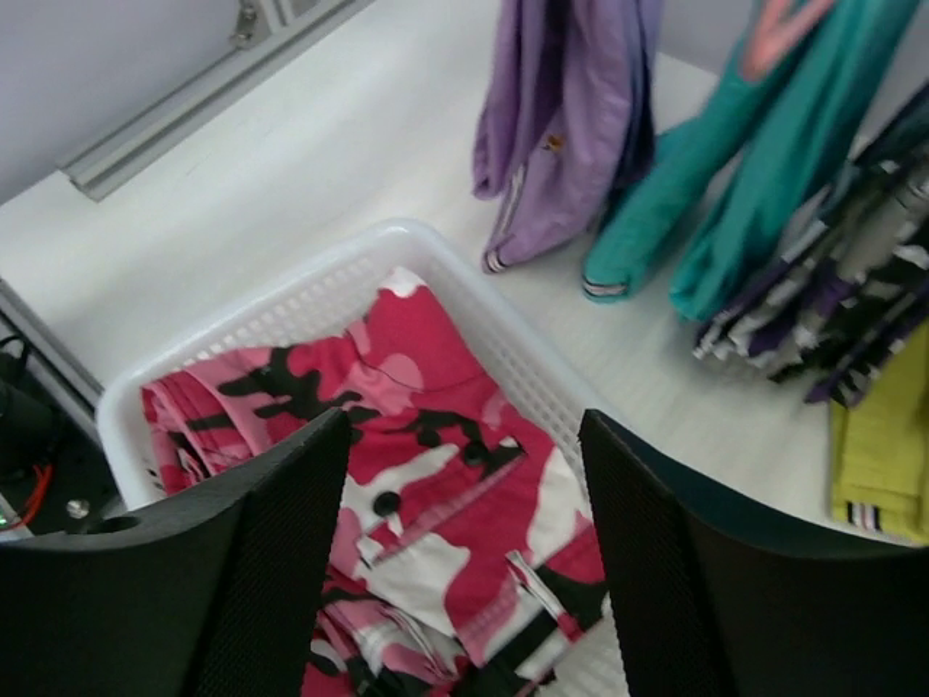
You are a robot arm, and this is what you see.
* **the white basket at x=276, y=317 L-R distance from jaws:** Left: 14.0 cm.
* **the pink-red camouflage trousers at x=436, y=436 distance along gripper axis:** 12.9 cm.
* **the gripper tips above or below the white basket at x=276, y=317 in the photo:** Below.
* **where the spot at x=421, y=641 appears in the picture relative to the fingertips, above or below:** Below.
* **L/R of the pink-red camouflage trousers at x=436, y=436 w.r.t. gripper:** Left.
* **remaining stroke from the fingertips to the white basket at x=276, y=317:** 19.8 cm.
